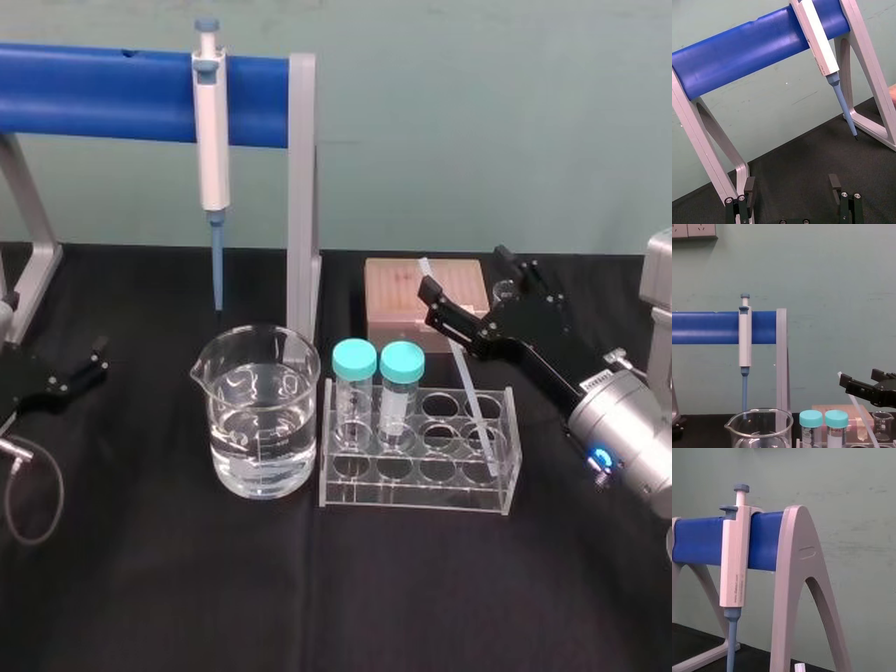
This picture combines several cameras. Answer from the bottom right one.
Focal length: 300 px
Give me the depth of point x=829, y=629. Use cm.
Depth: 38.5 cm.
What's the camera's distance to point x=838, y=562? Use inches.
It's 29.6 in away.
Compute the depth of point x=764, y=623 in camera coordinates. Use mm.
That's 973 mm.
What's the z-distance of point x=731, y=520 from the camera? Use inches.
That's 13.9 in.
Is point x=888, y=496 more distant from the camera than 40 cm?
yes
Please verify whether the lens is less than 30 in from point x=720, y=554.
yes
